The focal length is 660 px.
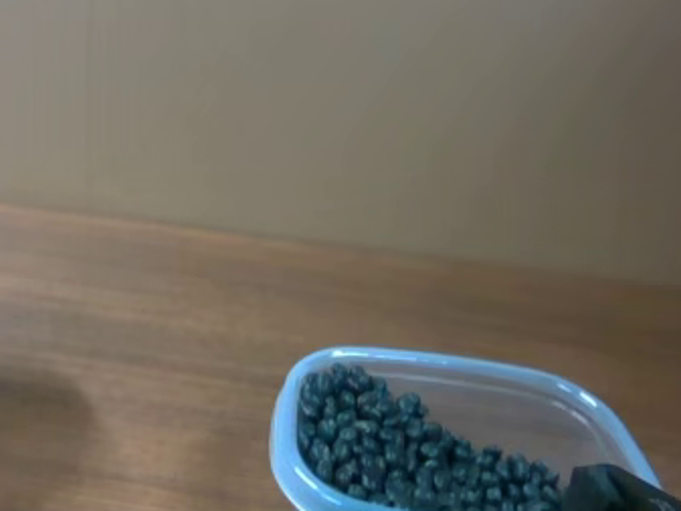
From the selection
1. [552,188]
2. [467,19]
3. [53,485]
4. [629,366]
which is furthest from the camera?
[552,188]

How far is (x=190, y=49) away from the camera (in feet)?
1.85

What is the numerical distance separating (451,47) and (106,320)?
1.190 ft

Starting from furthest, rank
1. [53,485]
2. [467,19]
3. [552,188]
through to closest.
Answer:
1. [552,188]
2. [467,19]
3. [53,485]

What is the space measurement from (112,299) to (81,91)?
21.4 cm

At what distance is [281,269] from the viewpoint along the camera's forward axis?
1.895 feet

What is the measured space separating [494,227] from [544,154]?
0.261ft

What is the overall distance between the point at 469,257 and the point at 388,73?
195 mm

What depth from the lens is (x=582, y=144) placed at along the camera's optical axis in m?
0.61

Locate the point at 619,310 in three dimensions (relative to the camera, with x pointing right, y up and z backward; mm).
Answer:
(241, -48, -603)

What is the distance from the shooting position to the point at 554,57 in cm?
57.7

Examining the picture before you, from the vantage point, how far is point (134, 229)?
606mm

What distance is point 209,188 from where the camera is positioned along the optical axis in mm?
617

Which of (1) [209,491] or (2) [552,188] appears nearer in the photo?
(1) [209,491]

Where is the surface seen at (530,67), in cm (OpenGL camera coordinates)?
(16.0, 16.1, -58.0)

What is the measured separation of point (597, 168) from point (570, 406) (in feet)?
1.12

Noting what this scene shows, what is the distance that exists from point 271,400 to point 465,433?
0.407 feet

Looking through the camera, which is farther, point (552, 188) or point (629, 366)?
point (552, 188)

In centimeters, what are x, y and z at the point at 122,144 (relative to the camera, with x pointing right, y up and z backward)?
(-20.6, 10.5, -59.7)

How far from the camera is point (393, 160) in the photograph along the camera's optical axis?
0.61m

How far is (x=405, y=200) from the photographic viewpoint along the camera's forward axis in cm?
62.7

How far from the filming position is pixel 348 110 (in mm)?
590
